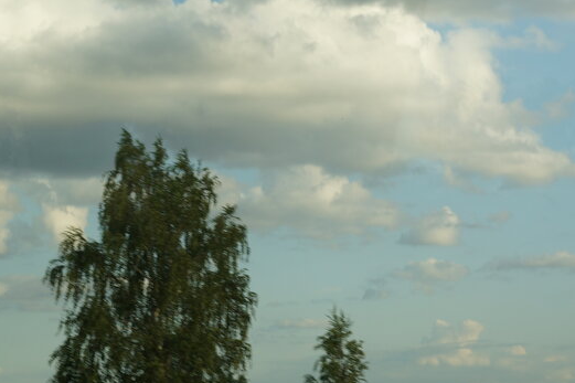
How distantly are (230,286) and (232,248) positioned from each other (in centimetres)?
136

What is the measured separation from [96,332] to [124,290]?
1.81 m

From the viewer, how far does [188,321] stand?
36.0 metres

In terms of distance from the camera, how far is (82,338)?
36.1 meters

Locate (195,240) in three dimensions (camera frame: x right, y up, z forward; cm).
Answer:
(-328, -176, 3734)

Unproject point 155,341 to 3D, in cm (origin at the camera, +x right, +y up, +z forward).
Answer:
(-452, -514, 3559)

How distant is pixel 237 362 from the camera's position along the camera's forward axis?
37.3 meters

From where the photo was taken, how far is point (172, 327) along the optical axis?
35983 mm

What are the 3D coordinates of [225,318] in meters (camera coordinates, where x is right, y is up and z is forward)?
(-2.22, -4.55, 37.45)

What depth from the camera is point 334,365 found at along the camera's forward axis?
34229 millimetres

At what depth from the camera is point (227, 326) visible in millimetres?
37488

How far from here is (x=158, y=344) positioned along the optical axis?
35573 mm

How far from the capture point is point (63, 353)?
36257 millimetres

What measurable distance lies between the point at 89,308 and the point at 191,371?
413cm

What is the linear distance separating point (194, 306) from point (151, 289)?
5.46 ft

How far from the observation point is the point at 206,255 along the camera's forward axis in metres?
37.4
